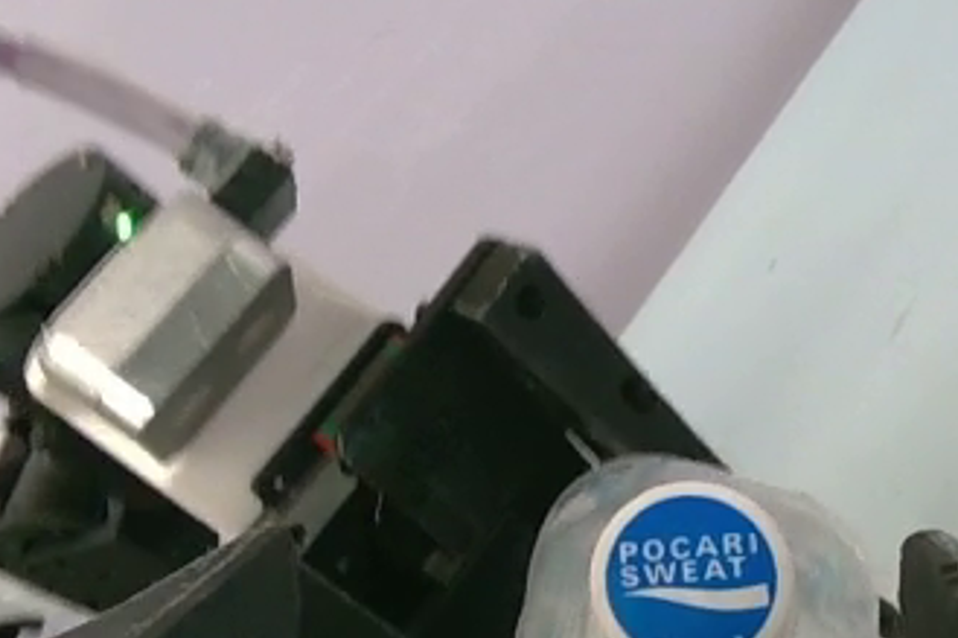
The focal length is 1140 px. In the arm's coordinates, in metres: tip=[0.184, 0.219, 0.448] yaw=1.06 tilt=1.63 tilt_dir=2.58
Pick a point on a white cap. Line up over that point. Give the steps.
White cap: at (691, 563)
Spot straight below the gripper: (668, 606)
Error right in the image ≈ 0.004 m
Error up in the image ≈ 0.005 m
Image right, in the arm's axes = (cos(yaw), sin(yaw)) = (cos(1.06), sin(1.06)) = (0.489, 0.872)
Image up, in the arm's axes = (-sin(yaw), cos(yaw)) = (-0.872, 0.489)
Move = error right × image right + error up × image up = 0.004 × (0.489, 0.872) + 0.005 × (-0.872, 0.489) = (-0.002, 0.006) m
New position = tip + move = (0.184, 0.219) + (-0.002, 0.006) = (0.182, 0.225) m
Distance to move = √((-0.002)² + 0.006²) = 0.006 m
Lined up before the move (within 0.02 m)? 0.006 < 0.02, so yes
